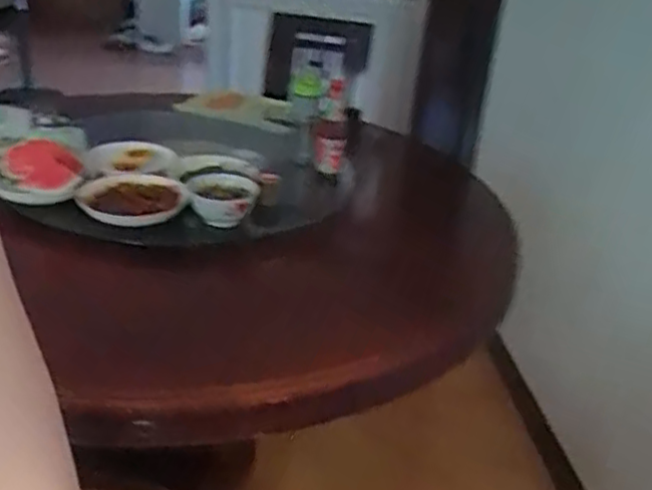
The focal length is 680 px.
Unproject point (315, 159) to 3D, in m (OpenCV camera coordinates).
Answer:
(-0.022, -0.182, 1.451)

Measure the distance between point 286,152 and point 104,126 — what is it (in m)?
0.389

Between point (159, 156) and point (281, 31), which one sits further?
point (281, 31)

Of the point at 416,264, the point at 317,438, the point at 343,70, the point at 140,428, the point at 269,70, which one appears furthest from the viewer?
the point at 269,70

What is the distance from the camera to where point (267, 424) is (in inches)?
34.69

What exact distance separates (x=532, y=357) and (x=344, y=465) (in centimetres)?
51.2

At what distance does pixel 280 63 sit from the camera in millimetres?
2085

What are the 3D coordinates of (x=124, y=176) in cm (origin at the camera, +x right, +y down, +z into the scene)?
(-36.8, -12.6, 125.0)

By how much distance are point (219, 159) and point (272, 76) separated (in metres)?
0.868

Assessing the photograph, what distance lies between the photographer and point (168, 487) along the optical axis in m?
1.469

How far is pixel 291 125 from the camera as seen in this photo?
1.572 metres

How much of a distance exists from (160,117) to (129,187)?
0.382 metres

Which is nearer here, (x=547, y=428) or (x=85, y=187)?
(x=85, y=187)

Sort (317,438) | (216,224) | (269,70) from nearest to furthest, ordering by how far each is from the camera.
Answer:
1. (216,224)
2. (317,438)
3. (269,70)

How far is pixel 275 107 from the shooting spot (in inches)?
70.48

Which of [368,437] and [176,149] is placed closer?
[176,149]

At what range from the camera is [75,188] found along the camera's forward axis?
119.6 centimetres

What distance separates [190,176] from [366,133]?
2.226ft

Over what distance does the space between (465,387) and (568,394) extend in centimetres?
24.7

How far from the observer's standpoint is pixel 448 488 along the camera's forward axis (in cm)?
157.0

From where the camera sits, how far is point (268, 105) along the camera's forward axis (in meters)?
1.833

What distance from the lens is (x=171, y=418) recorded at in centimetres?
88.4

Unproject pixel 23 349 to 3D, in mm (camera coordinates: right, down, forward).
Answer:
(-142, 49, 321)
